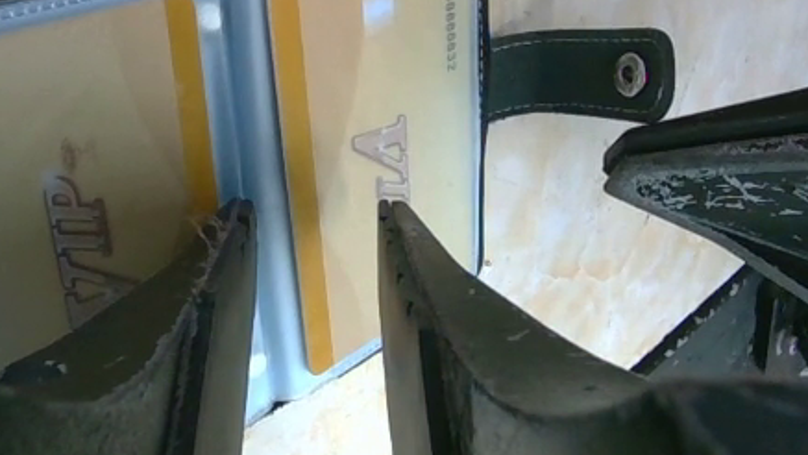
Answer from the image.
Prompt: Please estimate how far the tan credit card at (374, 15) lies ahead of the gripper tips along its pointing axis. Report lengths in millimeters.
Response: Looks like 35 millimeters.

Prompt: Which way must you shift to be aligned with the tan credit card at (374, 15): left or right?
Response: Pretty sure it's right.

